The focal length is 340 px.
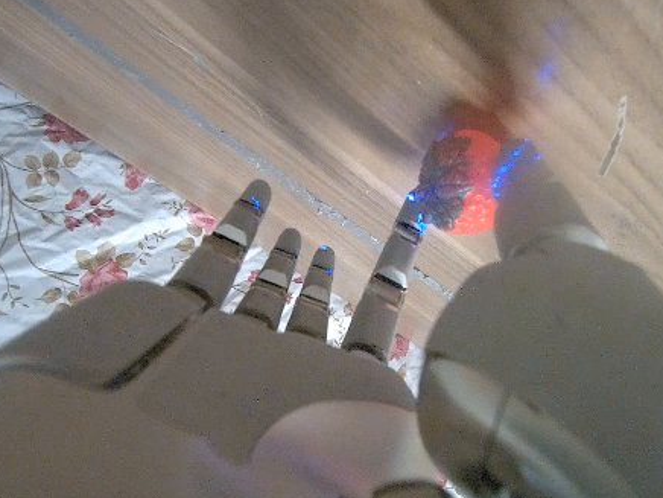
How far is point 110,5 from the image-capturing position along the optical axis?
19.6cm

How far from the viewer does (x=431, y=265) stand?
0.952ft

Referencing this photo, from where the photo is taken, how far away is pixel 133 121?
329 mm

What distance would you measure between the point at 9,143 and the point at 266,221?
343 mm

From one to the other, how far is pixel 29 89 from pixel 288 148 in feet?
1.16

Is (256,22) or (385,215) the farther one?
(385,215)

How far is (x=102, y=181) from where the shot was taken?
18.22 inches

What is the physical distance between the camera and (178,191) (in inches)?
18.20

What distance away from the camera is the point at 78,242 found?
1.456 feet

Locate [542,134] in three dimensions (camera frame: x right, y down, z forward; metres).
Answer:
(0.085, -0.042, 0.136)

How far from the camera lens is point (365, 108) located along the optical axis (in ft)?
0.56

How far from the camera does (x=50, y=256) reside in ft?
1.42

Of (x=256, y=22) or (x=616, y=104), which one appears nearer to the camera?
(x=616, y=104)

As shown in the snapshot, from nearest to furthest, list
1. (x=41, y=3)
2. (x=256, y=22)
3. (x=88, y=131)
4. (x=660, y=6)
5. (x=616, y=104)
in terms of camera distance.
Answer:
(x=660, y=6) < (x=616, y=104) < (x=256, y=22) < (x=41, y=3) < (x=88, y=131)

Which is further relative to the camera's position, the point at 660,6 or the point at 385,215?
the point at 385,215

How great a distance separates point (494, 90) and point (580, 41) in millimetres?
30

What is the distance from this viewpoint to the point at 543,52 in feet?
0.36

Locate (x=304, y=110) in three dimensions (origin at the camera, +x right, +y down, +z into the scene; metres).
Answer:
(-0.015, -0.072, 0.194)

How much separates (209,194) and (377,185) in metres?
0.26

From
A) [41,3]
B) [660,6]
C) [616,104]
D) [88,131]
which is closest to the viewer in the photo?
[660,6]

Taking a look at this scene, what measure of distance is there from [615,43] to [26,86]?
1.693 feet

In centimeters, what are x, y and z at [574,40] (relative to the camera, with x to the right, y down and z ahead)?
(7.5, -5.9, 10.4)

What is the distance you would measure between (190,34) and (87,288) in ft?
1.25
